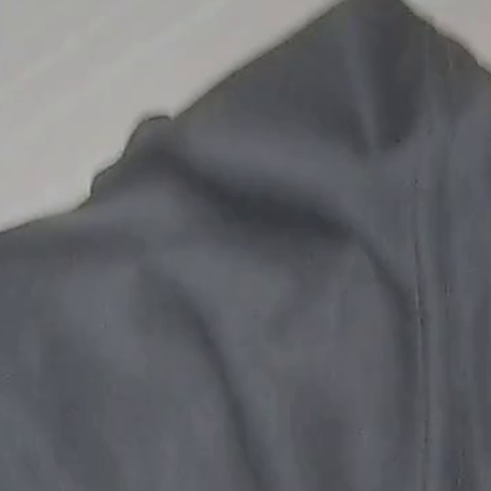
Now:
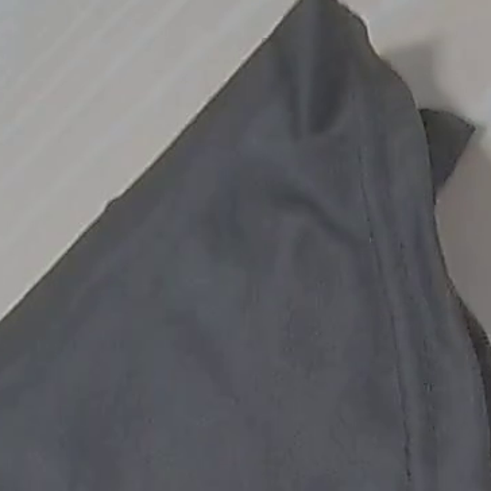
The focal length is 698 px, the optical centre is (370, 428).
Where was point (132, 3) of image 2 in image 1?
out of view
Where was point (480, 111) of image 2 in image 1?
out of view
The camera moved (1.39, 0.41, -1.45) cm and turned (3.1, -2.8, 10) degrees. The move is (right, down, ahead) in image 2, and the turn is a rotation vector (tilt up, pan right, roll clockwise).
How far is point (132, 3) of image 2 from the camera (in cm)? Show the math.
Same point in image 1: out of view, so can't triangulate
Estimated depth ≈ 41.1 cm
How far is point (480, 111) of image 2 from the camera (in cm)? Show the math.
Same point in image 1: out of view, so can't triangulate
Estimated depth ≈ 17.0 cm
